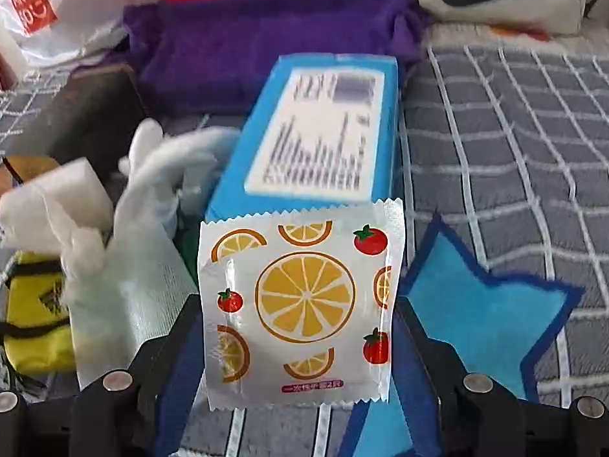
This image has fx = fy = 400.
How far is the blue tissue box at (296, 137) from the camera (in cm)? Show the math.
Actual size ≈ 9.0 cm
Opposite edges: (239, 137), (397, 137)
Size in the image = 397 − 239 = 158 px
Depth = focal length × actual size / size in the image = 400 × 9.0 / 158 = 22.8 cm
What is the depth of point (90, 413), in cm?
6.1
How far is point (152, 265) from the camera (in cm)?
20.1
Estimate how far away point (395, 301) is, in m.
0.11
